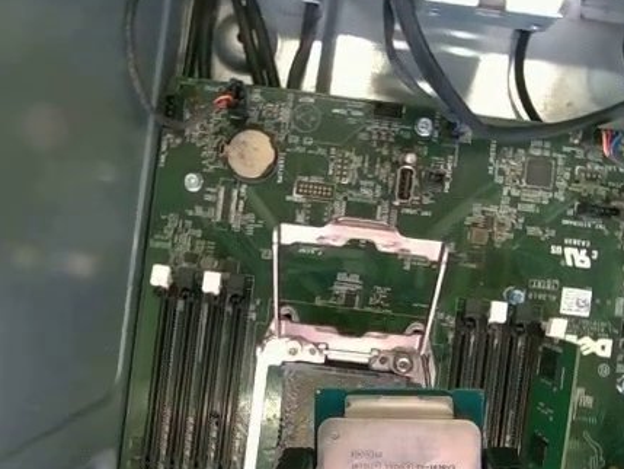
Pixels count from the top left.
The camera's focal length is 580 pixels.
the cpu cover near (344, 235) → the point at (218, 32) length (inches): 4.3
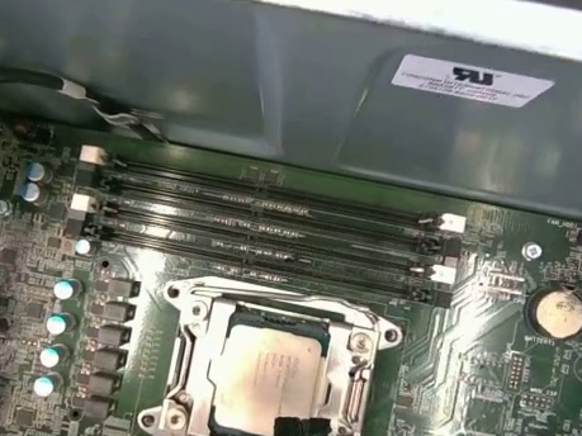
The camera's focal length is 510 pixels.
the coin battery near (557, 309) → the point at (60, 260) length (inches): 8.3
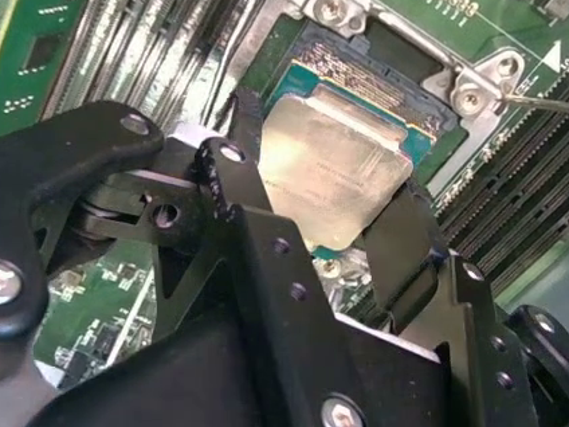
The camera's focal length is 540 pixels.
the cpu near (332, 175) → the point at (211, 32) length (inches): 2.0
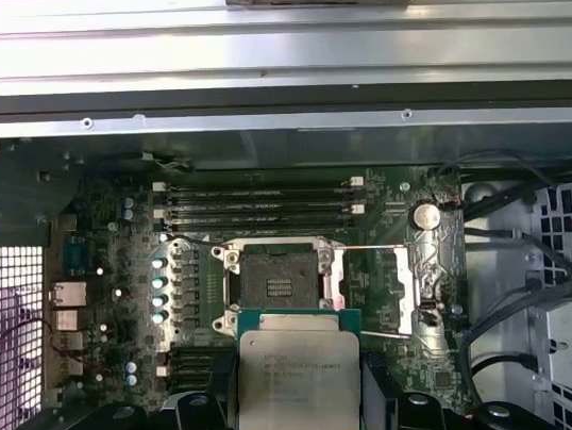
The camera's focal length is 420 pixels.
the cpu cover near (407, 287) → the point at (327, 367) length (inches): 5.7
